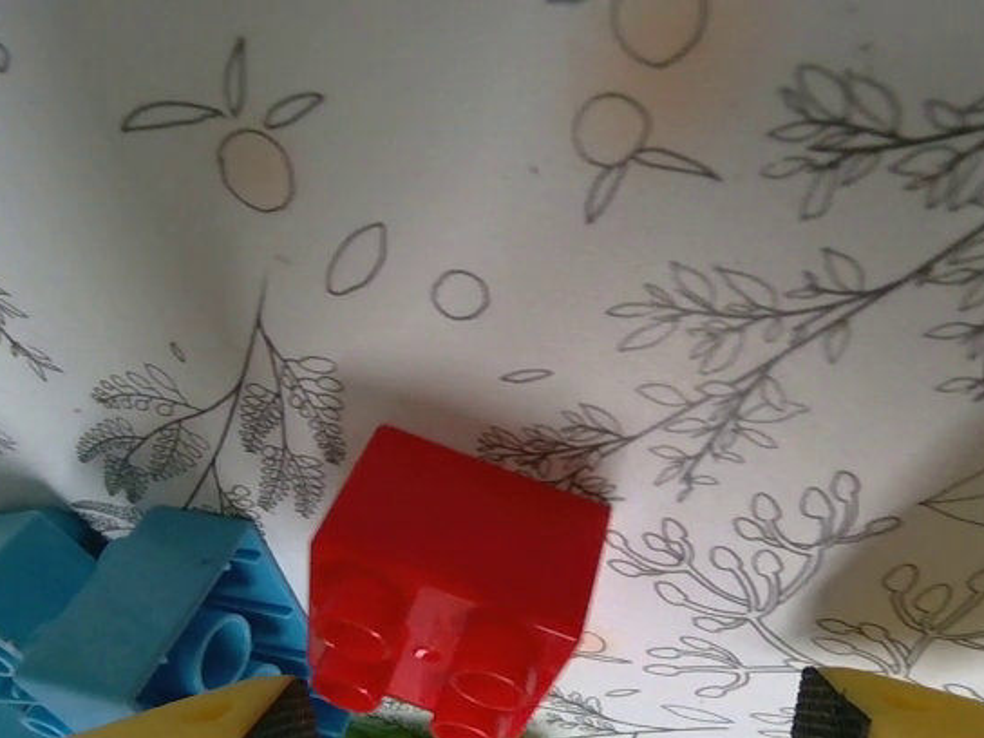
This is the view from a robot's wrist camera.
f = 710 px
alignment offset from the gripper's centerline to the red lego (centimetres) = left by 1.1 / up by 2.5
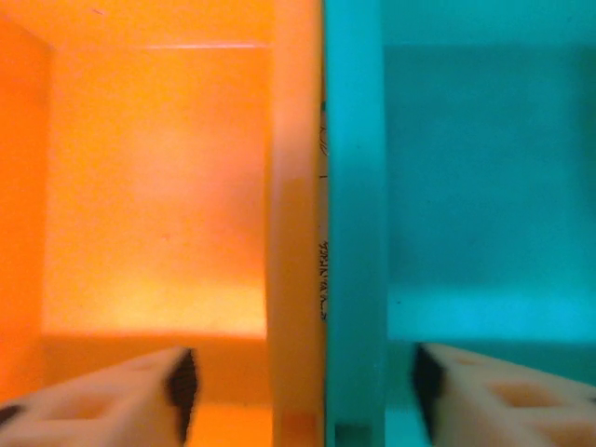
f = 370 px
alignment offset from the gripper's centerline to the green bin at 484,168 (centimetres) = right by 7.1 / up by 3.2
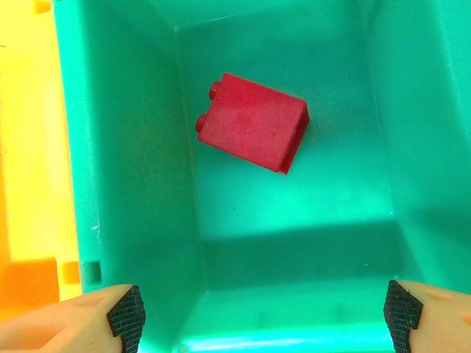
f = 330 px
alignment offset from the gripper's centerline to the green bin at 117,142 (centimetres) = left by 5.0 / up by 3.5
